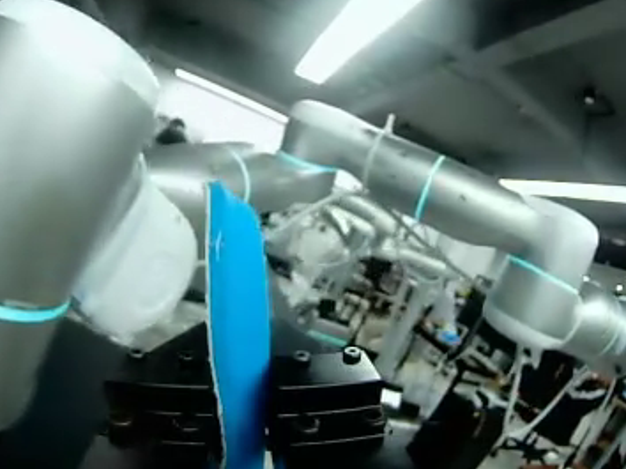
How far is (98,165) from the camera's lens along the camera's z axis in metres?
0.11

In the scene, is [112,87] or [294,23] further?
[294,23]

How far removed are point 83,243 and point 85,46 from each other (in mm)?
74

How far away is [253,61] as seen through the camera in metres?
4.16

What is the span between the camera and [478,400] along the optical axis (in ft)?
5.83

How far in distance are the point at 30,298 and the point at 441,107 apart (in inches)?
161.33

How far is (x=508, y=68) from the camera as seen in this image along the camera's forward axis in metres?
2.56

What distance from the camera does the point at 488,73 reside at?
8.943 ft

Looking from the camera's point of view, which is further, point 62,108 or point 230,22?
point 230,22

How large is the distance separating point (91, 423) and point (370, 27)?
87.36 inches

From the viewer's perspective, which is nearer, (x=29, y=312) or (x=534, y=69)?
(x=29, y=312)

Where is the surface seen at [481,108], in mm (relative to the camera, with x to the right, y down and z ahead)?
(1750, -1180, 3353)

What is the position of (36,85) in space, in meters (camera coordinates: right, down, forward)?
(-0.086, -0.046, 0.087)

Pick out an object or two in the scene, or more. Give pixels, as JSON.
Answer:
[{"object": "insole", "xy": [237, 404]}]

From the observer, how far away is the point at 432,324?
250.7 cm

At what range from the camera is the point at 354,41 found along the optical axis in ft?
7.06

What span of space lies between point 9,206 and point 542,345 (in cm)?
54.7

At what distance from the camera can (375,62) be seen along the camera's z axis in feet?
10.97
